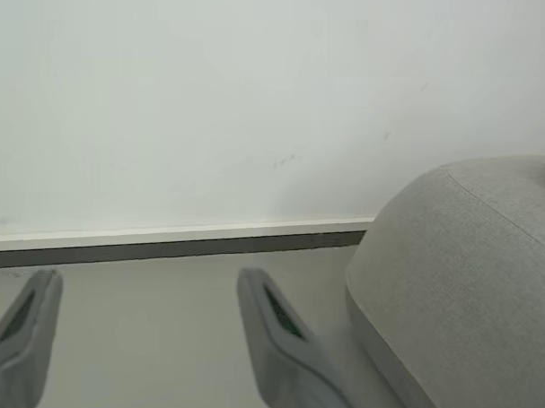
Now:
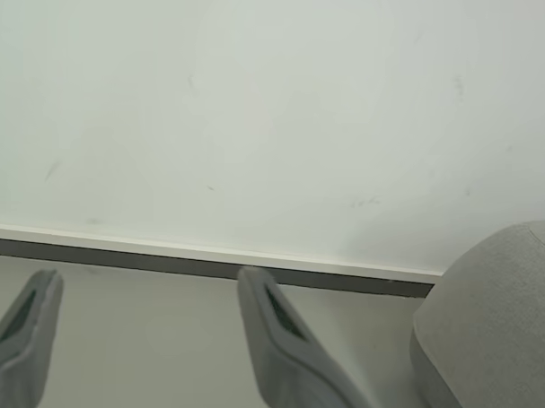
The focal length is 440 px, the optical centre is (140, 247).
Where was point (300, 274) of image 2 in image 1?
[231, 242]
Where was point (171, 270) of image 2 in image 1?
[98, 259]
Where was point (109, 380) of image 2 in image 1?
[42, 395]
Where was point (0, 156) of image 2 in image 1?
out of view
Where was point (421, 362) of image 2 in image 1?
[357, 319]
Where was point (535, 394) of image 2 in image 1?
[468, 344]
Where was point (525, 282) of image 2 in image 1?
[448, 231]
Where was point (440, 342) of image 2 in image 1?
[373, 297]
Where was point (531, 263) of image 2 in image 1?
[451, 209]
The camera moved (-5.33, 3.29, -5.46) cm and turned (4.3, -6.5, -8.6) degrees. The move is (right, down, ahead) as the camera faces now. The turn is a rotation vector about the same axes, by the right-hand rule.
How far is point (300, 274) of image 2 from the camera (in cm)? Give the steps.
Match in image 1: (231, 242)
Lens distortion: small
Corrected for the turn = (231, 242) rotated by (-4.3, 6.5, 8.6) degrees = (282, 293)
Disparity in y = 293 - 274 = 19 px
Pixels from centre = 293 - 247 = 46 px
Depth = (focal length * move down - pixels from centre * move ahead) / disparity = (440 * 3.29 - 46 * (-5.46)) / 19 = (1447.6 - (-251.16)) / 19 = 1698.76 / 19 = 89.4 cm
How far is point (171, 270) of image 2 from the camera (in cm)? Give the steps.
Match in image 1: (98, 259)
Lens distortion: small
Corrected for the turn = (98, 259) rotated by (-4.3, 6.5, 8.6) degrees = (144, 289)
Disparity in x = 144 - 171 = -27 px
Pixels from centre = 144 - 140 = 4 px
Depth = (focal length * move right - pixels from centre * move ahead) / disparity = (440 * (-5.33) - 4 * (-5.46)) / (-27) = (-2345.2 - (-21.84)) / (-27) = -2323.36 / (-27) = 86.1 cm
